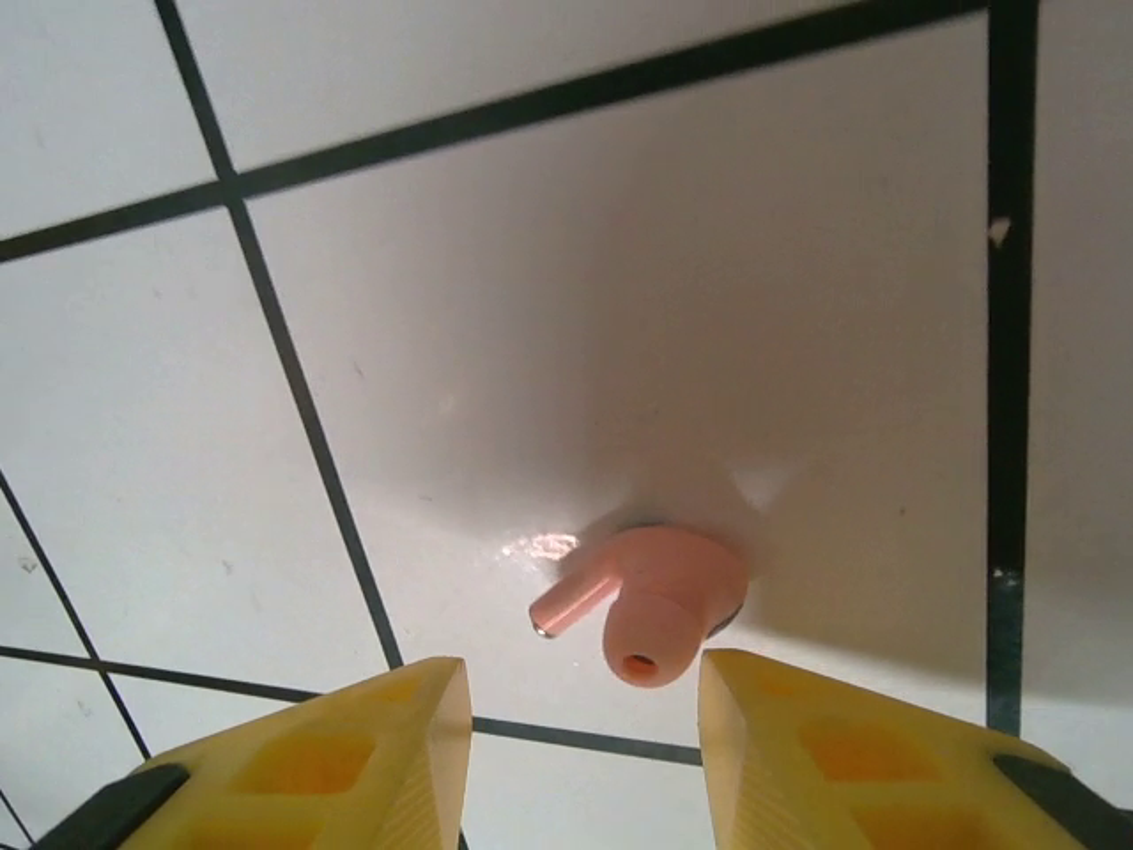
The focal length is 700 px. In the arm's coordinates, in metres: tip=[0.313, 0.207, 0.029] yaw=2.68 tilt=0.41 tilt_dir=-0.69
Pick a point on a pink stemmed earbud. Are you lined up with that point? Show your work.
Pink stemmed earbud: at (682, 583)
Spot straight below the gripper: (623, 616)
Gap right in the picture ≈ 0.011 m
Gap up in the picture ≈ 0.014 m
Picture right, in the arm's axes = (cos(yaw), sin(yaw)) = (cos(2.68), sin(2.68)) = (-0.895, 0.445)
Picture up, in the arm's axes = (-sin(yaw), cos(yaw)) = (-0.445, -0.895)
Move = gap right · picture right + gap up · picture up = 0.011 · (-0.895, 0.445) + 0.014 · (-0.445, -0.895) = (-0.016, -0.008) m
Target = tip + move = (0.313, 0.207) + (-0.016, -0.008) = (0.297, 0.199) m
Length of the move = √((-0.016)² + (-0.008)²) = 0.018 m
Lined up (within 0.02 m)? 0.018 < 0.02, so yes
